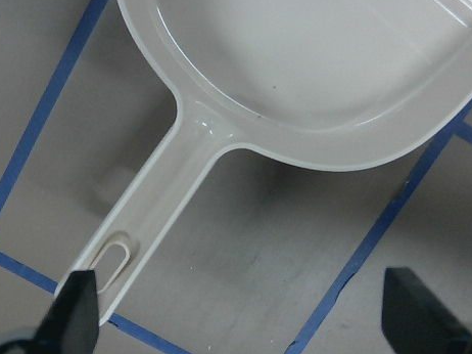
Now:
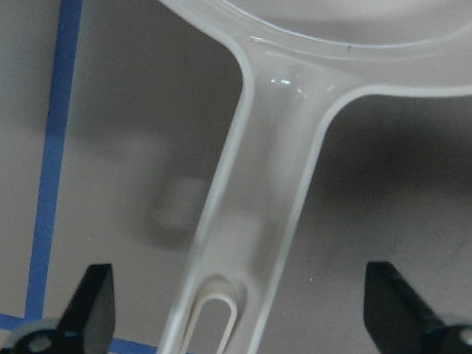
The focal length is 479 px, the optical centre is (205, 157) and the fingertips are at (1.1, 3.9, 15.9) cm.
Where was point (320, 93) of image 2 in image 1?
[222, 137]
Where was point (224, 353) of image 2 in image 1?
[113, 282]
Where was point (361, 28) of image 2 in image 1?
[269, 107]
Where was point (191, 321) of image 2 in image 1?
[99, 254]
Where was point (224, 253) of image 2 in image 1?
[131, 220]
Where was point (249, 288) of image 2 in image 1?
[142, 245]
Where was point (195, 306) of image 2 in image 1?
[104, 245]
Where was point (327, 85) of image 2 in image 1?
[228, 133]
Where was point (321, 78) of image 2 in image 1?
[225, 128]
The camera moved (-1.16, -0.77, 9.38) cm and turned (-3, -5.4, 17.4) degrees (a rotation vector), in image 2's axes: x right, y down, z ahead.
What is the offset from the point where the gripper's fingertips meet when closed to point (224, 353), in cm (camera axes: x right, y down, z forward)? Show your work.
Same point in image 1: (113, 282)
Lens distortion: small
Corrected for the turn = (113, 282) rotated by (3, 5.4, -17.4) degrees = (196, 269)
Disparity in y = 269 − 353 = -84 px
Pixels from centre = 269 − 157 = 112 px
Depth = (focal length × move down − pixels from centre × move ahead) / disparity = (479 × (-0.77) − 112 × 9.38) / (-84) = (-368.83 − 1050.56) / (-84) = -1419.39 / (-84) = 16.9 cm
Right of the camera = (x − centre x) × depth / focal length = (224 − 205) × 16.9 / 479 = 0.7 cm
Down from the camera = (y − centre y) × depth / focal length = (353 − 157) × 16.9 / 479 = 6.9 cm
Offset = (right, down, depth) − fingertips = (0.7, 6.9, 16.9) − (1.1, 3.9, 15.9) = (-0.4, 3.0, 1.0) cm
Between the fingers? no
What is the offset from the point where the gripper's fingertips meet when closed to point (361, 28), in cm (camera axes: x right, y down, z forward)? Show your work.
Same point in image 1: (269, 107)
Lens distortion: small
Corrected for the turn = (269, 107) rotated by (3, 5.4, -17.4) degrees = (293, 57)
Disparity in x = 293 − 361 = -68 px
Pixels from centre = 293 − 205 = 88 px
Depth = (focal length × move right − pixels from centre × move ahead) / disparity = (479 × (-1.16) − 88 × 9.38) / (-68) = (-555.64 − 825.44) / (-68) = -1381.08 / (-68) = 20.3 cm
Right of the camera = (x − centre x) × depth / focal length = (361 − 205) × 20.3 / 479 = 6.6 cm
Down from the camera = (y − centre y) × depth / focal length = (28 − 157) × 20.3 / 479 = -5.5 cm
Offset = (right, down, depth) − fingertips = (6.6, -5.5, 20.3) − (1.1, 3.9, 15.9) = (5.5, -9.4, 4.4) cm
Between the fingers? no
